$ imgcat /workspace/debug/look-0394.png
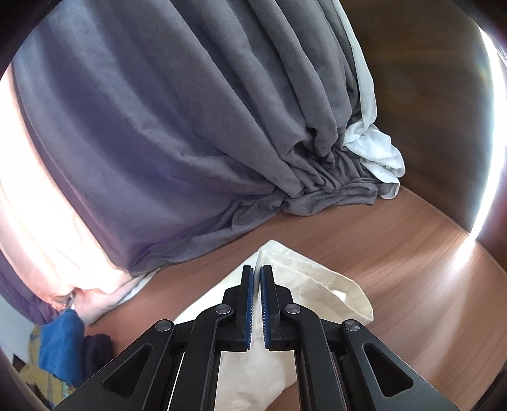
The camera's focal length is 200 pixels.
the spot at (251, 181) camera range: 39.7 centimeters
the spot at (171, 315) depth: 36.8 centimeters
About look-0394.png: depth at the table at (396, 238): 30.5 centimeters
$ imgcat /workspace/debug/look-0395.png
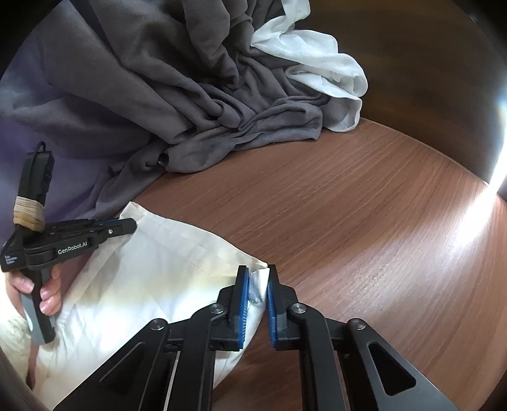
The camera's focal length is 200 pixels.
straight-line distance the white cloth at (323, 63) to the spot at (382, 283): 23.8 centimeters
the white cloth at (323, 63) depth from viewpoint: 17.2 centimeters
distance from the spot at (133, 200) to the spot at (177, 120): 13.7 centimeters
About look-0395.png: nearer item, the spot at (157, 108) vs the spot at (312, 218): the spot at (312, 218)
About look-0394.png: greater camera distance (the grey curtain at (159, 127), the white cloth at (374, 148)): the white cloth
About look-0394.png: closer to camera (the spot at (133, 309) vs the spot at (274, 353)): the spot at (274, 353)
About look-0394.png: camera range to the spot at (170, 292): 41.7 centimeters
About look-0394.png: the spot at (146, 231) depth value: 37.7 centimeters
